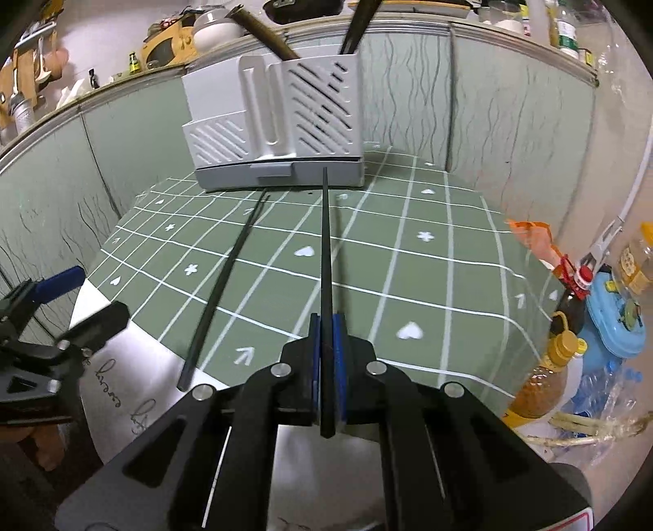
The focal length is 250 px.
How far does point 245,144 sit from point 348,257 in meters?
0.200

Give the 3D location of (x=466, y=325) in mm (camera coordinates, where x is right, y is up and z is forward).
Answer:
(97, -44, 147)

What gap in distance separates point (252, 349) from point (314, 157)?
0.740ft

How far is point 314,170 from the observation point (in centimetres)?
28.3

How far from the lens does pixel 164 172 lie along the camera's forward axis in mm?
743

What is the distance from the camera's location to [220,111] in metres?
0.266

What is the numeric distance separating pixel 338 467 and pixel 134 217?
0.421 metres

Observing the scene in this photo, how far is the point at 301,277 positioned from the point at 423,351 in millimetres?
105

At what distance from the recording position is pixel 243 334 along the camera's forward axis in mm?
161

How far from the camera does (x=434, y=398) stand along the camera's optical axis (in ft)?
0.220

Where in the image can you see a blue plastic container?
(612, 323)

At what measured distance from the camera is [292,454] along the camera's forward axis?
0.101 meters

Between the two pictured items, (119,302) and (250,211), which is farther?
(250,211)

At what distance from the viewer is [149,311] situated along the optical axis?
0.178 m

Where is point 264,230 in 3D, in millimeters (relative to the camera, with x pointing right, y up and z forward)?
(-59, 30, 244)

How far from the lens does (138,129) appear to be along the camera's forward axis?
0.579 meters

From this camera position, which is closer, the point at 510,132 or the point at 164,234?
the point at 164,234

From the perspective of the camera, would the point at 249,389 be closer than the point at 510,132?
Yes
